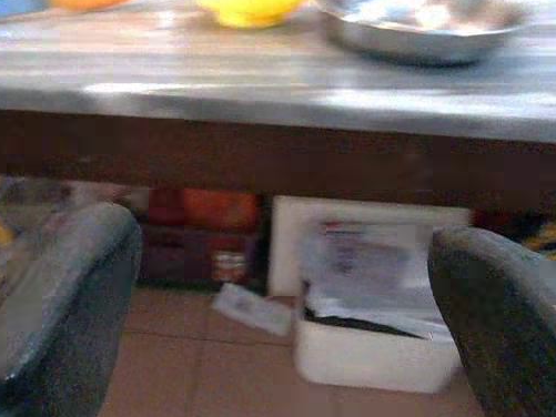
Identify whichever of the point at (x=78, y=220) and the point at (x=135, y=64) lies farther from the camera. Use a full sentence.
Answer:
Checking the point at (x=78, y=220) against the point at (x=135, y=64), the farther from the camera turns out to be the point at (x=135, y=64).
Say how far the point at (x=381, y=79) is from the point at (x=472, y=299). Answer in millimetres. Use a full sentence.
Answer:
Measured in 3D, the distance from the point at (x=381, y=79) to the point at (x=472, y=299) is 228 millimetres.
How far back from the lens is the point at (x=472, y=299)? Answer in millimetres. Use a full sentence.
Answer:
From the viewpoint of this photo, the point at (x=472, y=299) is 86 millimetres away.
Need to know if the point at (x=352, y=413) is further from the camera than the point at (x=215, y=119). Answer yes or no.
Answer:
yes
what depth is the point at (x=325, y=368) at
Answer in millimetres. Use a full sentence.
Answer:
The point at (x=325, y=368) appears at a camera distance of 856 millimetres.
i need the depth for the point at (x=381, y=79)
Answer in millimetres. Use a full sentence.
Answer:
The camera sees the point at (x=381, y=79) at a depth of 288 millimetres.
